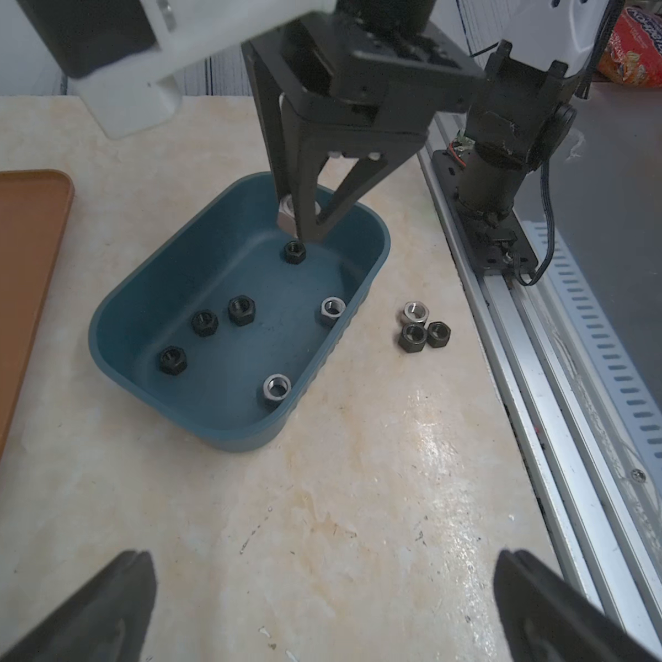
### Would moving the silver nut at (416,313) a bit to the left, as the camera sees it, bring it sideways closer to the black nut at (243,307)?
Yes.

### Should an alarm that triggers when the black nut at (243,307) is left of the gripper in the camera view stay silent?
No.

